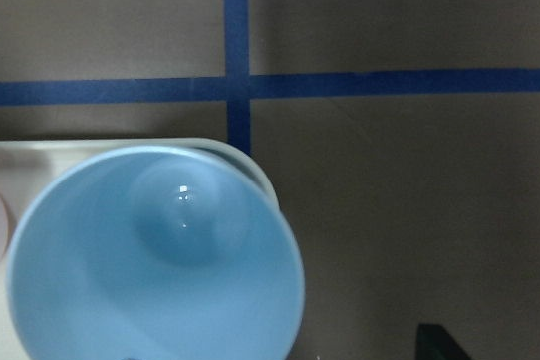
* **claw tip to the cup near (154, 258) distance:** 0.066 metres
